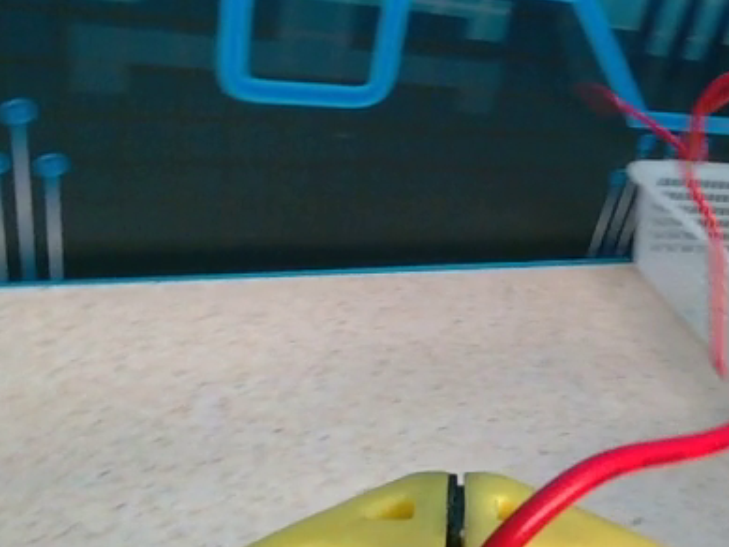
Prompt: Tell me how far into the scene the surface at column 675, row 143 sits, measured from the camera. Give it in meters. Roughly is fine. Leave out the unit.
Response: 0.70

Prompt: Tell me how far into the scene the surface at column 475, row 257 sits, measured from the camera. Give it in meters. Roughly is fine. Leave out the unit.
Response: 0.71

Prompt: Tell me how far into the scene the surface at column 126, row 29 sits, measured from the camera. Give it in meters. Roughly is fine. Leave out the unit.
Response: 0.49

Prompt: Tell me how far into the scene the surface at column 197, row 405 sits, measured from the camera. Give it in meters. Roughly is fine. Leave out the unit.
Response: 0.48

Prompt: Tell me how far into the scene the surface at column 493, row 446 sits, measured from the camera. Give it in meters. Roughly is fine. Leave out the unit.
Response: 0.49

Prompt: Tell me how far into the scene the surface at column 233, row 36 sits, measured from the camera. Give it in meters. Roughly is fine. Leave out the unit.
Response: 0.52

